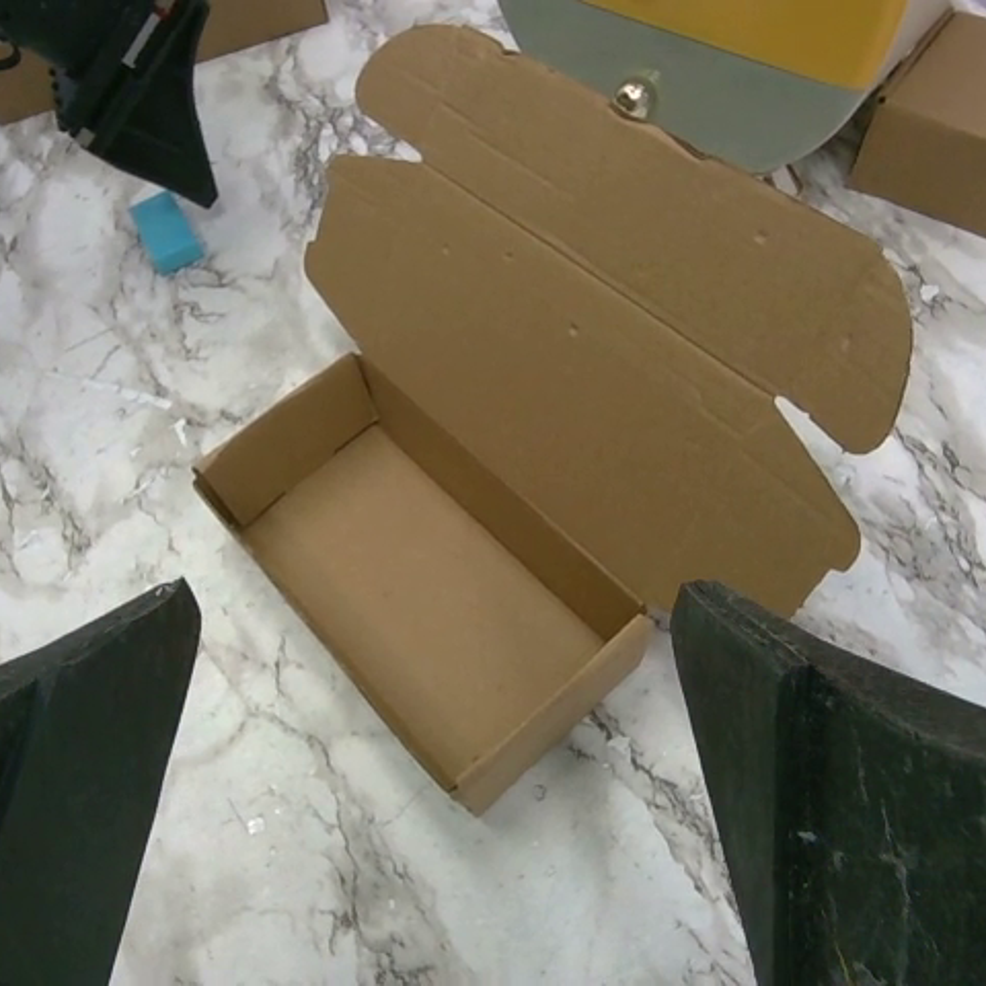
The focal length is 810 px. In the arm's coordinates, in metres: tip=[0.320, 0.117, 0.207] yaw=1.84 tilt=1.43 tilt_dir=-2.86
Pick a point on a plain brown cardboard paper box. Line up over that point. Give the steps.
Plain brown cardboard paper box: at (578, 302)
Spot straight below the gripper: (498, 778)
Gap right in the image ≈ 0.039 m
Gap up in the image ≈ 0.144 m
Image right, in the arm's axes = (cos(yaw), sin(yaw)) = (cos(1.84), sin(1.84)) = (-0.266, 0.964)
Image up, in the arm's axes = (-sin(yaw), cos(yaw)) = (-0.964, -0.266)
Move = gap right × image right + gap up × image up = 0.039 × (-0.266, 0.964) + 0.144 × (-0.964, -0.266) = (-0.149, -0.001) m
Goal = tip + move = (0.320, 0.117) + (-0.149, -0.001) = (0.171, 0.116) m
Distance to move = √((-0.149)² + (-0.001)²) = 0.149 m
Lined up to begin with (within 0.02 m)? 0.149 ≥ 0.02, so no
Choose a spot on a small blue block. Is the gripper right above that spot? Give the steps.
Small blue block: at (167, 235)
Spot straight below the gripper: (498, 778)
Gap right in the image ≈ -0.193 m
Gap up in the image ≈ 0.332 m
Image right, in the arm's axes = (cos(yaw), sin(yaw)) = (cos(1.84), sin(1.84)) = (-0.266, 0.964)
Image up, in the arm's axes = (-sin(yaw), cos(yaw)) = (-0.964, -0.266)
Move = gap right × image right + gap up × image up = -0.193 × (-0.266, 0.964) + 0.332 × (-0.964, -0.266) = (-0.269, -0.274) m
Goal = tip + move = (0.320, 0.117) + (-0.269, -0.274) = (0.051, -0.157) m
Distance to move = √((-0.269)² + (-0.274)²) = 0.384 m
Lined up (within 0.02 m)? 0.384 ≥ 0.02, so no
